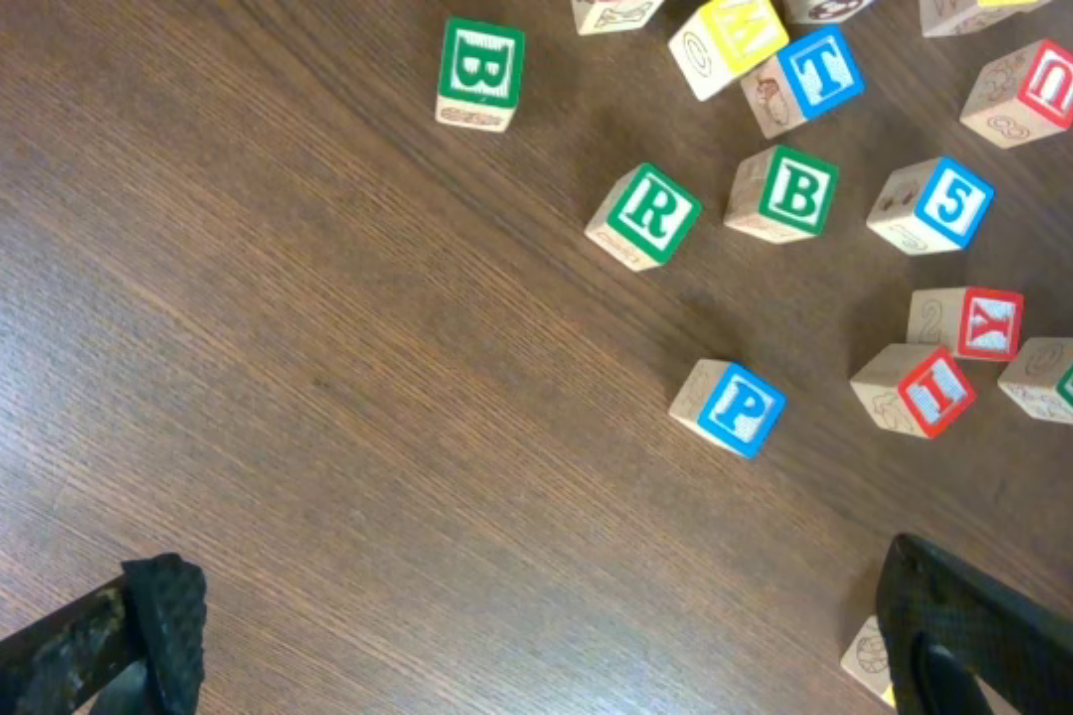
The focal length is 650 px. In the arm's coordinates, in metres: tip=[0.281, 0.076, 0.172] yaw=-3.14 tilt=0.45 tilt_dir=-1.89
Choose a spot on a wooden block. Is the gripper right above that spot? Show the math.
Wooden block: pixel (1026, 100)
Going straight down, the gripper lands at: (452, 424)
Gap right in the image ≈ 0.245 m
Gap up in the image ≈ 0.145 m
Image right, in the arm's axes = (cos(yaw), sin(yaw)) = (cos(-3.14), sin(-3.14)) = (-1.000, -0.002)
Image up, in the arm's axes = (-sin(yaw), cos(yaw)) = (0.002, -1.000)
Move = gap right × image right + gap up × image up = 0.245 × (-1.000, -0.002) + 0.145 × (0.002, -1.000) = (-0.245, -0.145) m
Target = tip + move = (0.281, 0.076) + (-0.245, -0.145) = (0.036, -0.069) m
Length of the move = √((-0.245)² + (-0.145)²) = 0.285 m
Lined up (within 0.02 m)? 0.285 ≥ 0.02, so no
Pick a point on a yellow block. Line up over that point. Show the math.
Yellow block: pixel (756, 28)
Going straight down, the gripper lands at: (452, 424)
Gap right in the image ≈ 0.117 m
Gap up in the image ≈ 0.164 m
Image right, in the arm's axes = (cos(yaw), sin(yaw)) = (cos(-3.14), sin(-3.14)) = (-1.000, -0.002)
Image up, in the arm's axes = (-sin(yaw), cos(yaw)) = (0.002, -1.000)
Move = gap right × image right + gap up × image up = 0.117 × (-1.000, -0.002) + 0.164 × (0.002, -1.000) = (-0.117, -0.164) m
Target = tip + move = (0.281, 0.076) + (-0.117, -0.164) = (0.164, -0.088) m
Length of the move = √((-0.117)² + (-0.164)²) = 0.201 m
Lined up to begin with (within 0.02 m)? 0.201 ≥ 0.02, so no
